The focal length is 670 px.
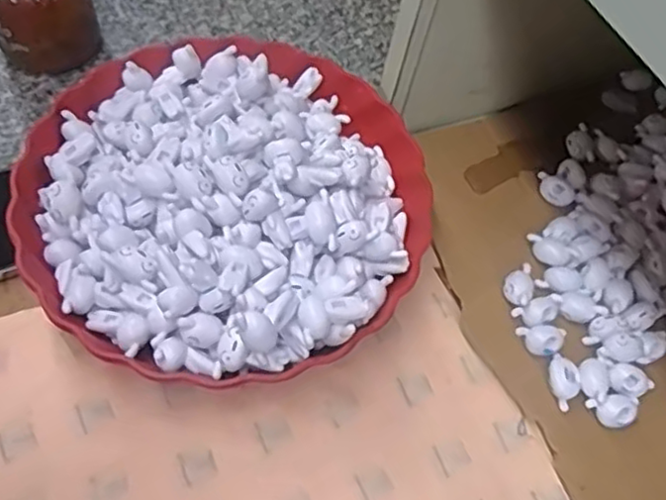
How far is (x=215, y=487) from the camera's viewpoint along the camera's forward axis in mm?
361

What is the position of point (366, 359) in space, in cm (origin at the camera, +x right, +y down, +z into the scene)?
(2.1, 6.7, 40.6)

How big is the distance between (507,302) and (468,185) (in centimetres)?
9.3

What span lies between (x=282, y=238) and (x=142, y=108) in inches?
5.17

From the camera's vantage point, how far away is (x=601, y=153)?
1.578 feet

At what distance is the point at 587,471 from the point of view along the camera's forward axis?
370mm

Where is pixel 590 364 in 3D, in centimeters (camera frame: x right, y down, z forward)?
(15.2, 6.8, 39.3)

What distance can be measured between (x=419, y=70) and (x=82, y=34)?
239 millimetres

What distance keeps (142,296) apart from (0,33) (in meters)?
0.24

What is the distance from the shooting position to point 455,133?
0.49 m

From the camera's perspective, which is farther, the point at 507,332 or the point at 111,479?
the point at 507,332

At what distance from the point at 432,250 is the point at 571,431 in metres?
0.14

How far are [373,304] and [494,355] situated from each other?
85mm

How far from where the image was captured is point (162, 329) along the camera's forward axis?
0.35m

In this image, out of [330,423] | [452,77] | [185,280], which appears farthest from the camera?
[452,77]

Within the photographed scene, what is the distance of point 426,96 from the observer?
1.476ft

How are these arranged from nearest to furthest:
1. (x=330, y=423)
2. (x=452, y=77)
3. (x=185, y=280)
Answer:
1. (x=185, y=280)
2. (x=330, y=423)
3. (x=452, y=77)

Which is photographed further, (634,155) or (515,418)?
(634,155)

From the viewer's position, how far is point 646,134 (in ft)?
1.62

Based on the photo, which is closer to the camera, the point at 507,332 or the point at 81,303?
the point at 81,303

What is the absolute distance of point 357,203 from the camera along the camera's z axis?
0.41m

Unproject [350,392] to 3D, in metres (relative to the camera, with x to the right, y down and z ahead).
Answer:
(0.011, 0.085, 0.396)

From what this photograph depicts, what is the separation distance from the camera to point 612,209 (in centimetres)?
45.3
